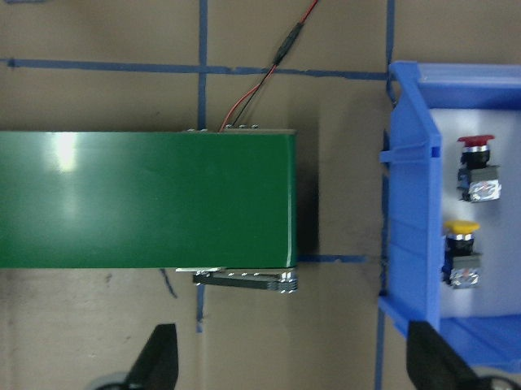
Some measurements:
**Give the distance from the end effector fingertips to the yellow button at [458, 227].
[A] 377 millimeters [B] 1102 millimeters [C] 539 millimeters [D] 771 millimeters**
A

